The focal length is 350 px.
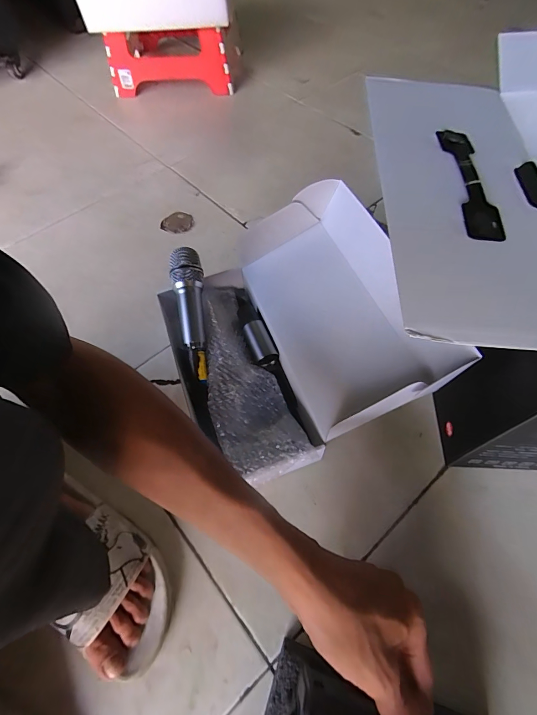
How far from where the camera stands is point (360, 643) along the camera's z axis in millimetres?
209

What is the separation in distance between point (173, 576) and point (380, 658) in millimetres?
278

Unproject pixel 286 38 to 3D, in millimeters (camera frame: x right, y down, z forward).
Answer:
(54, -935, 1033)

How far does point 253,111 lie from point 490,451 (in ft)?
3.10

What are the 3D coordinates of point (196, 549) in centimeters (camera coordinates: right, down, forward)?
(-8.6, 23.0, 42.2)

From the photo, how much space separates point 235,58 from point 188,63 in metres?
0.23

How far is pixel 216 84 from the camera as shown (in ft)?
3.01

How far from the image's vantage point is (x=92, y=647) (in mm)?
348

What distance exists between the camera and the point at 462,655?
0.35m

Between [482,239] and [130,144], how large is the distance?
87.6 cm

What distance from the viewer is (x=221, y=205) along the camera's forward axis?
2.374 ft

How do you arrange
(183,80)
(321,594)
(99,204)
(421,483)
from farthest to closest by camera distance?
(183,80)
(99,204)
(421,483)
(321,594)

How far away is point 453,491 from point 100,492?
442mm

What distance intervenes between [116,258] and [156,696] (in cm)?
64.7

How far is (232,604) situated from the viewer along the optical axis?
0.40m

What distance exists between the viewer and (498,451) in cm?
39.0

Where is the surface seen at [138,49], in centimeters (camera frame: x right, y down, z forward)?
(-37.8, -89.9, 102.9)

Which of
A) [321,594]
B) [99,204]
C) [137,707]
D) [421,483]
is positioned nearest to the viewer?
[321,594]

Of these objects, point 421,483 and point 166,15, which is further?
point 166,15

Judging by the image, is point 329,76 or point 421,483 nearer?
point 421,483

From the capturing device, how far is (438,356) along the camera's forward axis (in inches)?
15.00

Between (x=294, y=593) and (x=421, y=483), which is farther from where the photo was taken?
(x=421, y=483)

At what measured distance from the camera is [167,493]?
246mm
